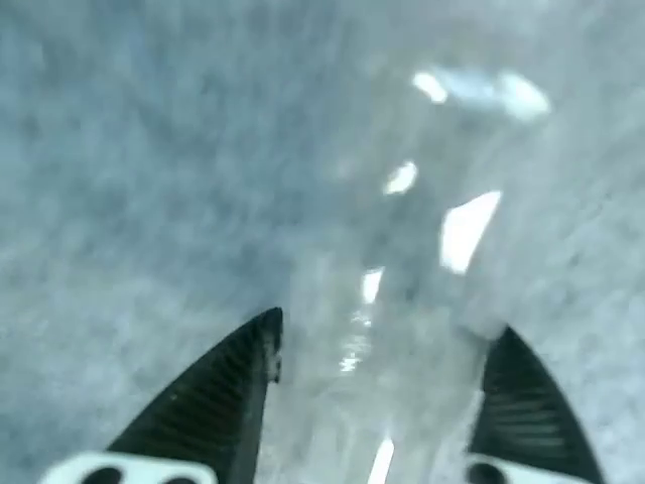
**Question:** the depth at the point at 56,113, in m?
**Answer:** The depth is 0.107 metres.

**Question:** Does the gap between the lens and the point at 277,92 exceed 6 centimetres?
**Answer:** yep

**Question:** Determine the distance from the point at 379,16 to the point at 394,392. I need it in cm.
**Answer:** Just about 10.1 centimetres.

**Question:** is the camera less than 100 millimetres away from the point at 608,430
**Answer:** nope

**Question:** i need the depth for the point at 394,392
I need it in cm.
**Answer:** Maybe 13.6 centimetres.

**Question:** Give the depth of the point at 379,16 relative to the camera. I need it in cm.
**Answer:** Roughly 9.8 centimetres from the viewpoint.

